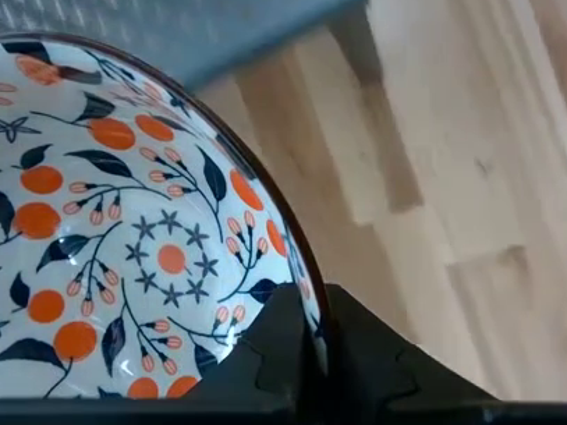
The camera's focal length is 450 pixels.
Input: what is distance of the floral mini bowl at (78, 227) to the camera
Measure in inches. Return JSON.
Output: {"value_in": 6.1}
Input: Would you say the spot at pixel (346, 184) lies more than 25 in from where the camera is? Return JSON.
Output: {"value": false}
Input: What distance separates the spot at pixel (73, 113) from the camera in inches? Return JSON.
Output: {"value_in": 5.1}
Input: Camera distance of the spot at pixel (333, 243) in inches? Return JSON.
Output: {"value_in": 12.2}
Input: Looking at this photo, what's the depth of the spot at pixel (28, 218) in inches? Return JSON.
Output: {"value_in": 6.0}
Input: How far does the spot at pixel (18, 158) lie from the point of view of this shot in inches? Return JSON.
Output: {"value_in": 5.6}
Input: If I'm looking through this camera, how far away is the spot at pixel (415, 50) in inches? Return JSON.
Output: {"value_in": 11.5}
